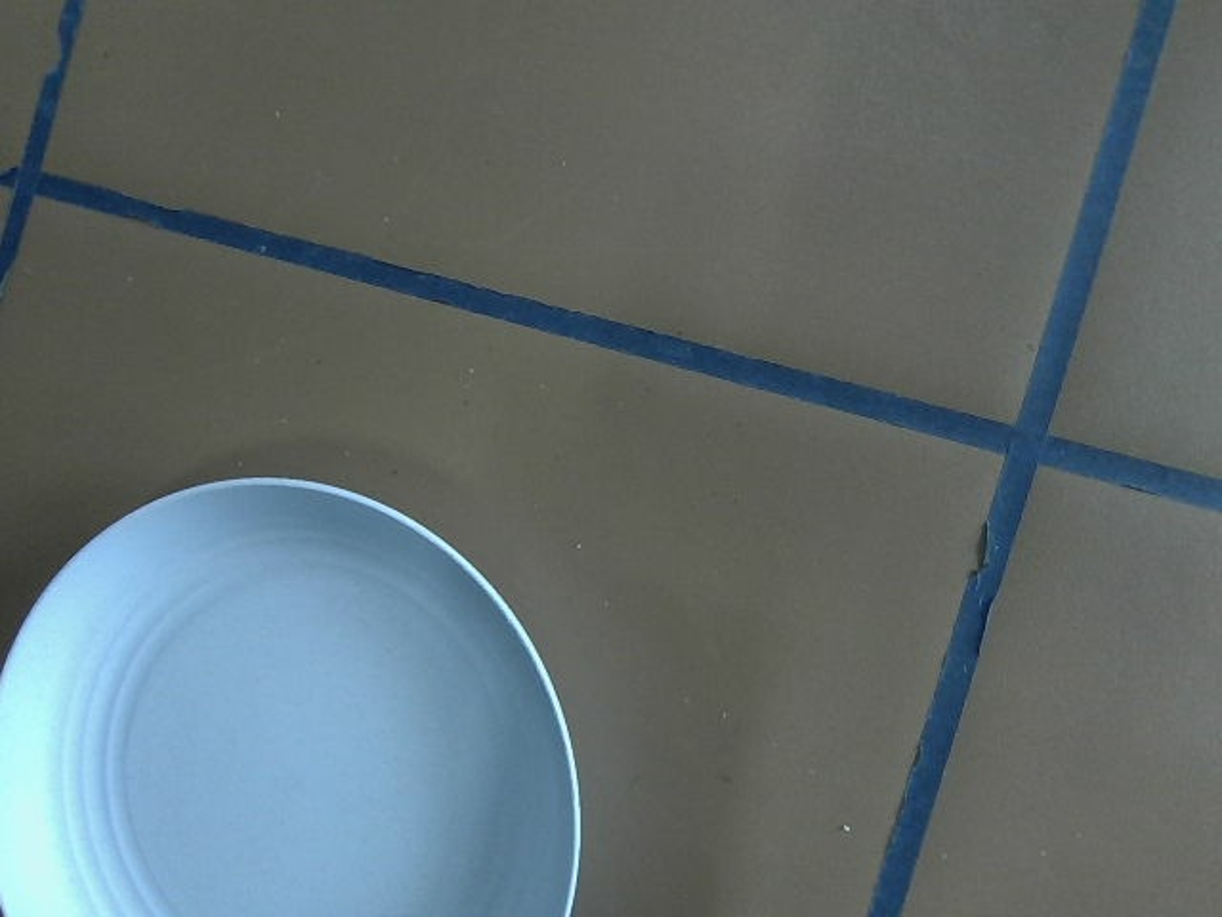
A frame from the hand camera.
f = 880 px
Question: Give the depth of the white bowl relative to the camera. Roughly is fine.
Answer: 0.33 metres

